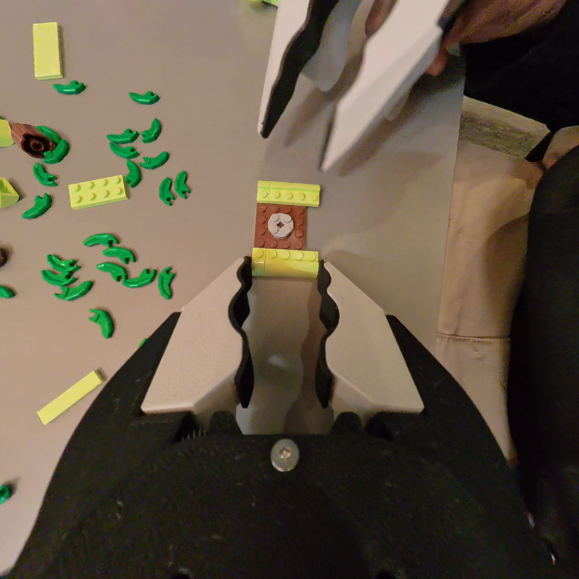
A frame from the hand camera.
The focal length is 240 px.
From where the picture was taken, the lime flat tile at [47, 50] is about 7 inches away.
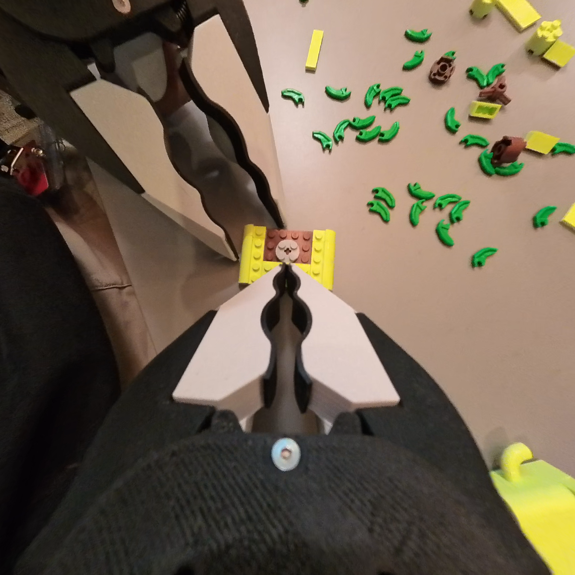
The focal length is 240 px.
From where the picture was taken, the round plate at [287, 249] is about 7 inches away.
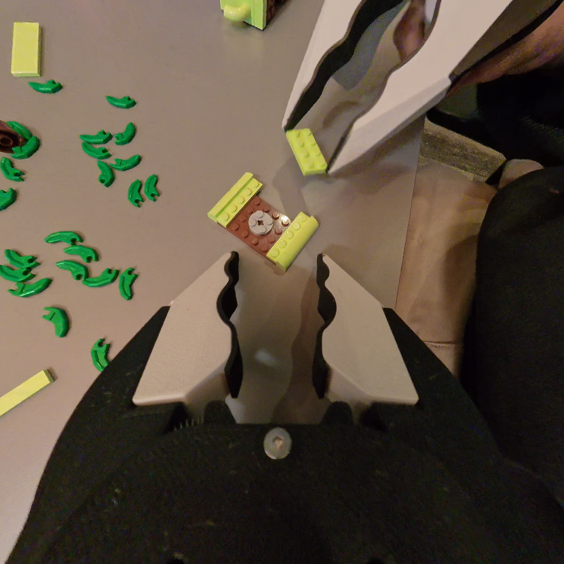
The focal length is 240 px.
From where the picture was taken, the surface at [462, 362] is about 6 inches away.
